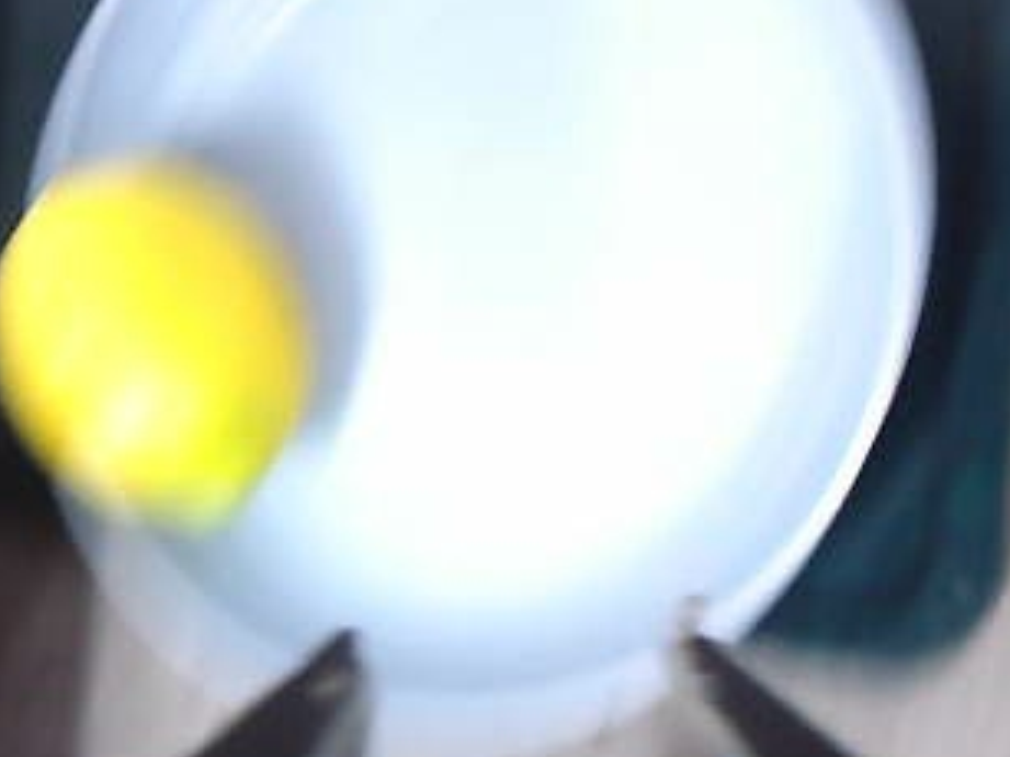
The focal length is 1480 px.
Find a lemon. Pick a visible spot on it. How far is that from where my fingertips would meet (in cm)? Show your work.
Where the fingertips would meet: pixel (531, 736), depth ≈ 12.3 cm
Lemon: pixel (149, 337), depth ≈ 28.2 cm
Forward = object depth − fingertip depth = 28.2 − 12.3 = 15.9 cm
Right of the fingertips ≈ -7.1 cm
Down from the fingertips ≈ -3.8 cm
Total distance = √(forward² + right² + down²) = √(15.9² + (-7.1)² + (-3.8)²) = 17.8 cm
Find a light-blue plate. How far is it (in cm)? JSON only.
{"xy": [597, 258], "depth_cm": 29.7}
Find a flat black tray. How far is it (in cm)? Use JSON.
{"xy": [968, 350], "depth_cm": 27.1}
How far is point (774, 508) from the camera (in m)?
0.27
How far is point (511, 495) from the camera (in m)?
0.31
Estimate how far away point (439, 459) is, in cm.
31.4
